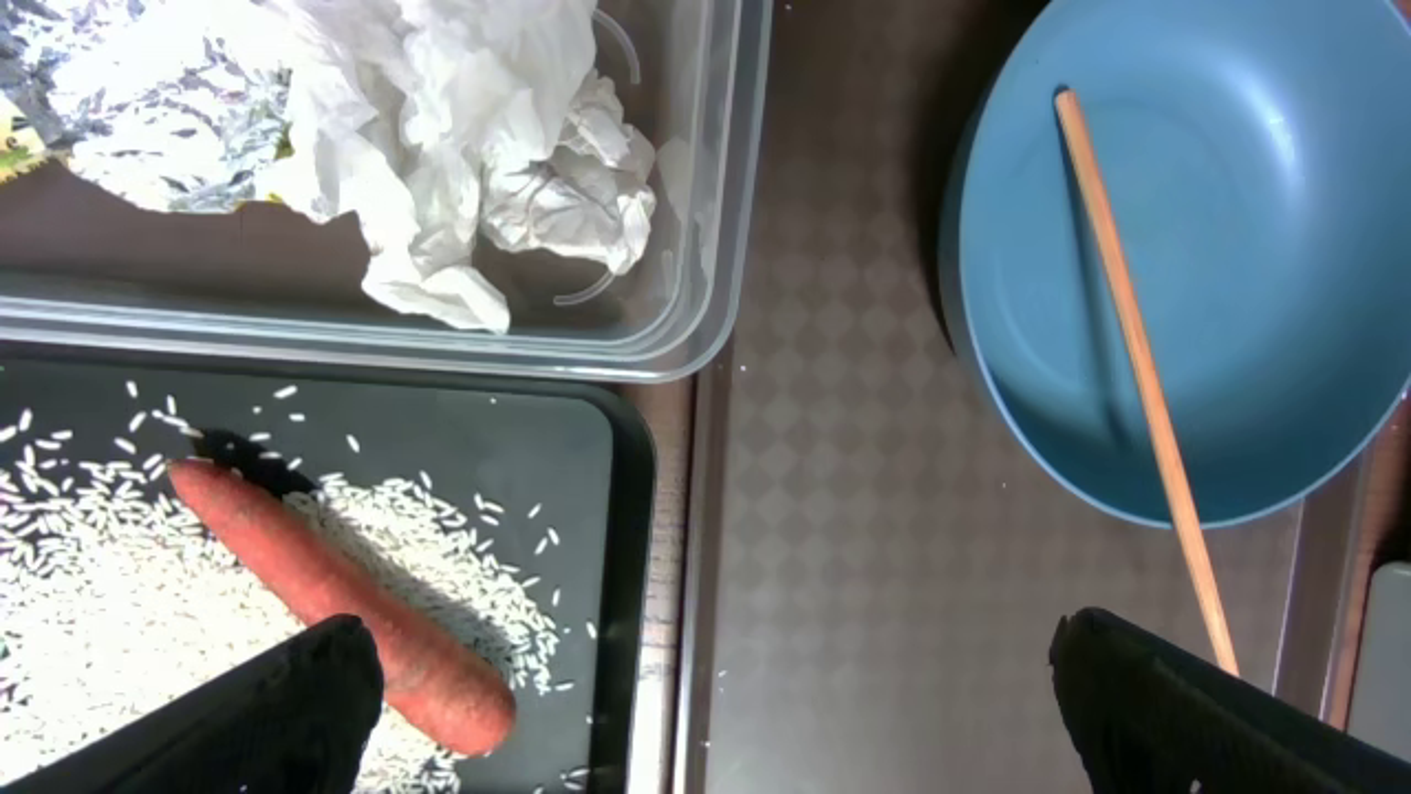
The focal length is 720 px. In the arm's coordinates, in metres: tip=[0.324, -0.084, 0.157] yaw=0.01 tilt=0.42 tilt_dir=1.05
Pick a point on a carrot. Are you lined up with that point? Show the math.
Carrot: at (448, 693)
Where the gripper would land: (604, 448)
Gap right in the image ≈ -0.052 m
Gap up in the image ≈ -0.072 m
Image right, in the arm's axes = (cos(yaw), sin(yaw)) = (cos(0.01), sin(0.01)) = (1.000, 0.010)
Image up, in the arm's axes = (-sin(yaw), cos(yaw)) = (-0.010, 1.000)
Move = gap right * image right + gap up * image up = -0.052 * (1.000, 0.010) + (-0.072) * (-0.010, 1.000) = (-0.051, -0.073) m
New position = tip + move = (0.324, -0.084) + (-0.051, -0.073) = (0.273, -0.157) m
Length of the move = sqrt((-0.051)^2 + (-0.073)^2) = 0.089 m
Lined up (within 0.02 m)? 0.089 >= 0.02, so no
